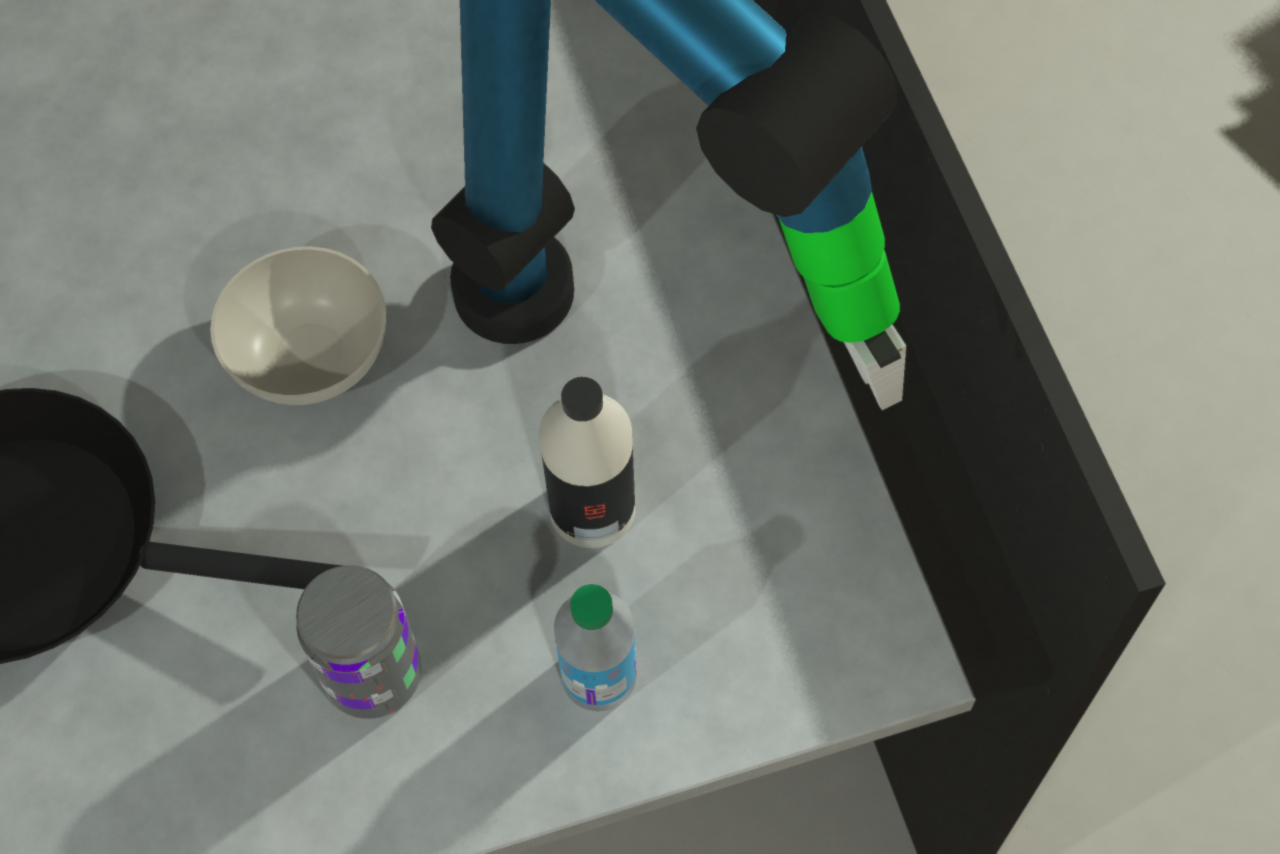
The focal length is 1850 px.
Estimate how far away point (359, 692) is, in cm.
137.1
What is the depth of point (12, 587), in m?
1.482
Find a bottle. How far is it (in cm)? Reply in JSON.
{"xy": [588, 465], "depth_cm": 136.7}
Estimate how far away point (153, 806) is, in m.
1.403
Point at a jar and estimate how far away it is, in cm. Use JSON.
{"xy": [358, 641], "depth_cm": 131.9}
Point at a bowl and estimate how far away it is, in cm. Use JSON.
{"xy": [299, 325], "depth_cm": 158.8}
